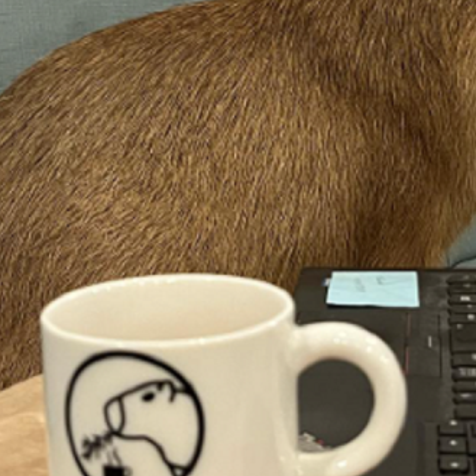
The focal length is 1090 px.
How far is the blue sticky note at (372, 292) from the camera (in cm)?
78.8
